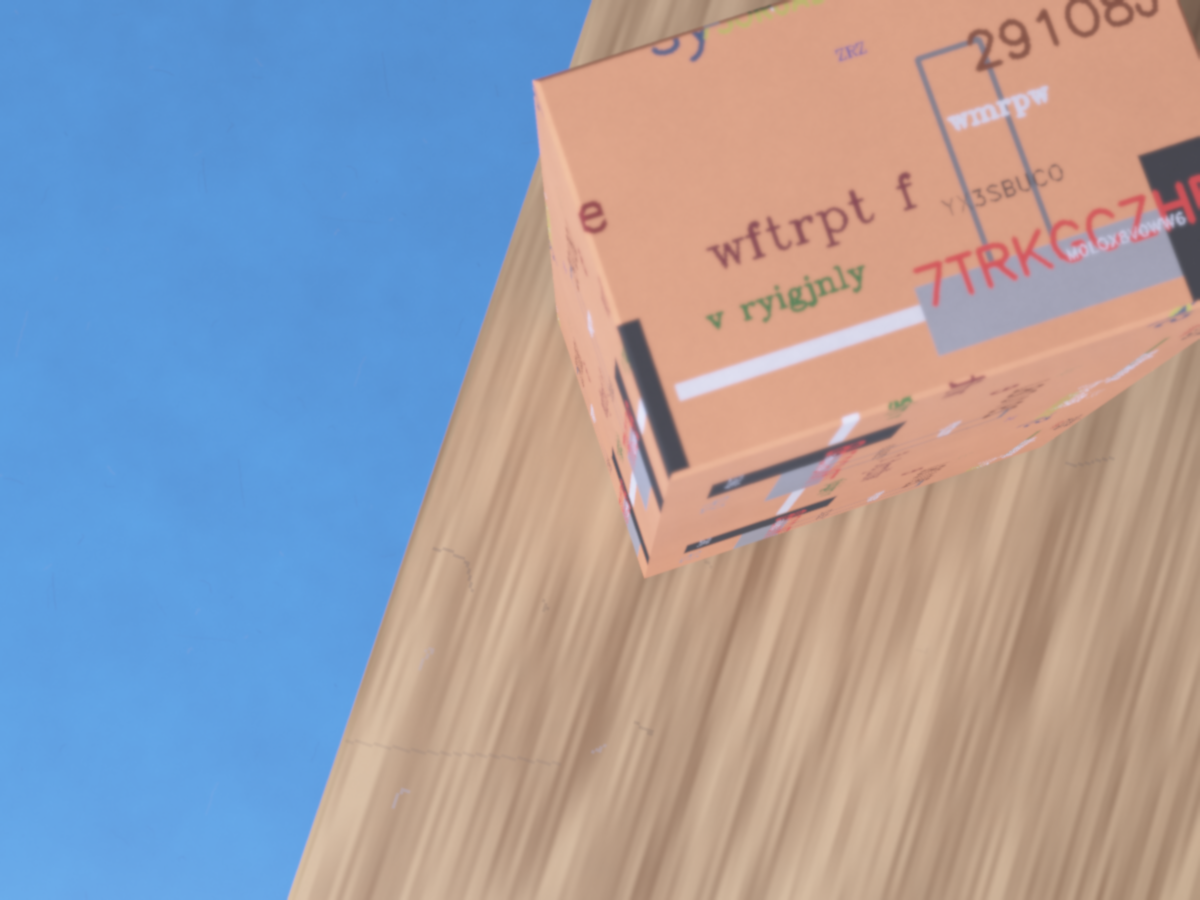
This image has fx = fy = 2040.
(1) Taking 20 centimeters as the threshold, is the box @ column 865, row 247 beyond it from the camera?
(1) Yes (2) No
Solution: (1) Yes
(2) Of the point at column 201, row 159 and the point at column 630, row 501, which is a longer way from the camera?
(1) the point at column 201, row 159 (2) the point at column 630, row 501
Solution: (1) the point at column 201, row 159
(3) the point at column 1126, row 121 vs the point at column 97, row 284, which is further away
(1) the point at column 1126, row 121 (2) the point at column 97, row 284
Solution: (2) the point at column 97, row 284
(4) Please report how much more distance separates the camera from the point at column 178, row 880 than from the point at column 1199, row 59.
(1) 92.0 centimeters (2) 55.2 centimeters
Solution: (1) 92.0 centimeters
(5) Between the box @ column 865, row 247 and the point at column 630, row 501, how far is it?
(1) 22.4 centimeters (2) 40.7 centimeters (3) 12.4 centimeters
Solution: (3) 12.4 centimeters
